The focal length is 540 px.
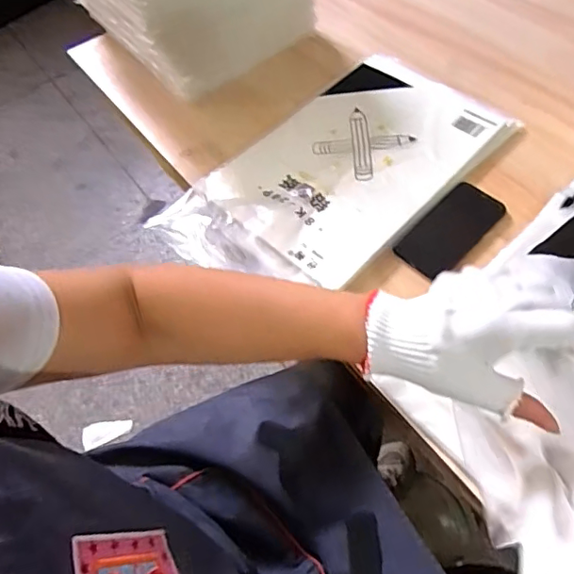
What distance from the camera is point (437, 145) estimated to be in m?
0.753

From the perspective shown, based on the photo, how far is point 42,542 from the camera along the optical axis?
27.5 cm

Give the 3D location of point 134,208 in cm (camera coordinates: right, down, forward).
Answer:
(-54.0, -28.9, 199.4)

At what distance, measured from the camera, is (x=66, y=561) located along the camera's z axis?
28.3 centimetres

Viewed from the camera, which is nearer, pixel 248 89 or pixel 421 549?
pixel 421 549

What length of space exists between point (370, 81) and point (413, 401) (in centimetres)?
52.7

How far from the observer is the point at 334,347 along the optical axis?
0.392 m

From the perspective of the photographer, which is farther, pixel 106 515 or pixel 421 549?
pixel 421 549

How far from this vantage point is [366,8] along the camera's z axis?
95.6cm

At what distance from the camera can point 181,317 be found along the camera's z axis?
40.6 cm

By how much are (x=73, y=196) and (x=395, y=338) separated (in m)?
1.966

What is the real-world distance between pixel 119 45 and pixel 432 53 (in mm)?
566

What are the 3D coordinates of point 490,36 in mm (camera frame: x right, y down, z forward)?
(364, -448, 903)

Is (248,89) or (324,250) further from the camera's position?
(248,89)

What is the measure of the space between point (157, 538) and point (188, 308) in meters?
0.148

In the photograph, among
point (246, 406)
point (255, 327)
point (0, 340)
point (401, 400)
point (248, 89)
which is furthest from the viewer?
point (248, 89)

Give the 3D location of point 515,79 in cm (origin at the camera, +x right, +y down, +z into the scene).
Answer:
(37.7, -34.2, 83.6)

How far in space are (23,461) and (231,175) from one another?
549mm

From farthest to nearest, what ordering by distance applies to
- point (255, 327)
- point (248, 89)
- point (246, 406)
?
point (248, 89), point (246, 406), point (255, 327)

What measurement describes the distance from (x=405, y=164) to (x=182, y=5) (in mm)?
396

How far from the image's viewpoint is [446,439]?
0.562 metres

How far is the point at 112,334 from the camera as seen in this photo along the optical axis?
1.288 ft

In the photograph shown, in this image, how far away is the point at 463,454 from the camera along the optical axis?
1.716ft
